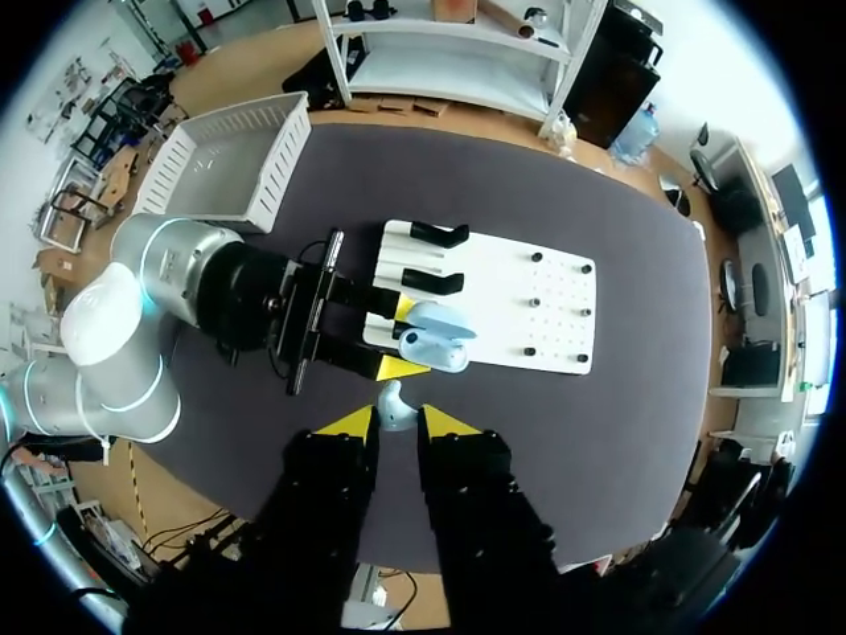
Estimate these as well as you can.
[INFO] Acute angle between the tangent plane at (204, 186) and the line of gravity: 89 deg
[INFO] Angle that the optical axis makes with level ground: 82 deg
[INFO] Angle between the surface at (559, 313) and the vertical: 90 deg
